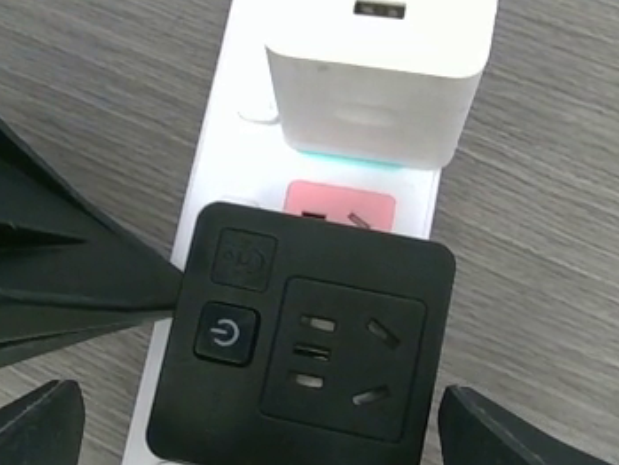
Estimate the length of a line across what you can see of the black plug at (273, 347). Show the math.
Real size ~ 5.6 cm
Edge pixels: (173, 326), (433, 381)
Size in the image = sqrt((433 - 173)**2 + (381 - 326)**2) = 266 px
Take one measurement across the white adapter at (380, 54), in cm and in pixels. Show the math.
Real size ~ 5.1 cm
Edge pixels: (264, 40), (482, 68)
Size in the image = sqrt((482 - 264)**2 + (68 - 40)**2) = 220 px
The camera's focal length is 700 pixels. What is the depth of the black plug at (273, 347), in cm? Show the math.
Distance = focal length * real size / size in the image = 700 * 5.6 / 266 = 14.7 cm
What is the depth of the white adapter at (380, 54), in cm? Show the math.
Distance = focal length * real size / size in the image = 700 * 5.1 / 220 = 16.2 cm
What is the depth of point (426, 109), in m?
0.17
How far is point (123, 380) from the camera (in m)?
0.24
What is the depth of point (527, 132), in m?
0.24
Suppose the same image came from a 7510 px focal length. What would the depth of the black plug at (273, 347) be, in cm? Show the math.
Distance = focal length * real size / size in the image = 7510 * 5.6 / 266 = 158.1 cm
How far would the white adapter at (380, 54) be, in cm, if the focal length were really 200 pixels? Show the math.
Distance = focal length * real size / size in the image = 200 * 5.1 / 220 = 4.6 cm
